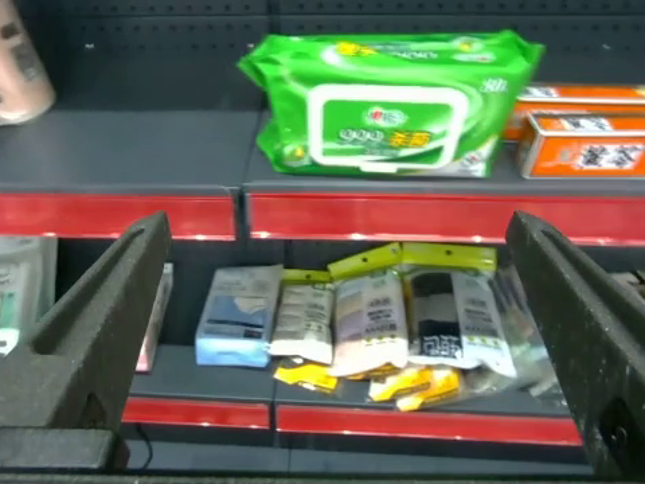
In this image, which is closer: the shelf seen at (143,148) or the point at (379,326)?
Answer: shelf seen at (143,148)
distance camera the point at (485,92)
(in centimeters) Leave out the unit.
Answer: 32
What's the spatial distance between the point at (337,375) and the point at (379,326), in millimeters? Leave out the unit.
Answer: 98
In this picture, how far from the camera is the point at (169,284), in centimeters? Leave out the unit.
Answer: 79
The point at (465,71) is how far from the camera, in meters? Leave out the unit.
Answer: 0.31
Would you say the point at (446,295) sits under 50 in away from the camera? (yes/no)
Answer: Yes.
